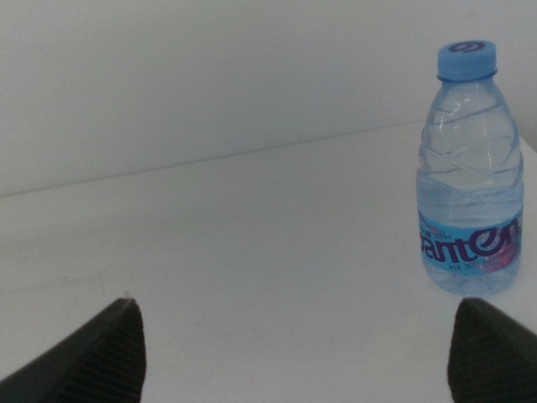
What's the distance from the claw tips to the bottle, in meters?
0.220 metres
